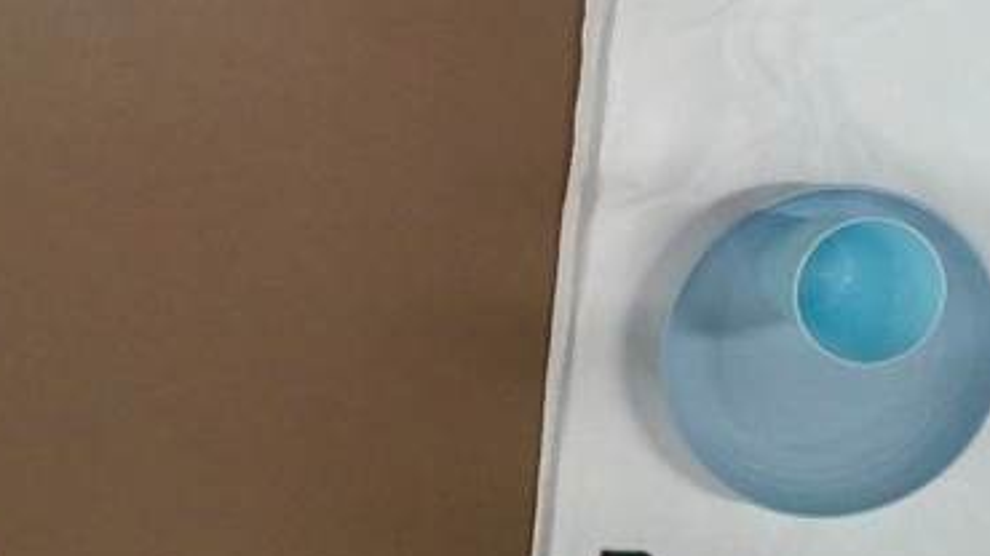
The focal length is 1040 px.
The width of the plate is 201 millimetres.
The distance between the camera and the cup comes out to 578 millimetres.
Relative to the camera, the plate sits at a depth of 622 millimetres.
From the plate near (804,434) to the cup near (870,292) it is 101 millimetres.
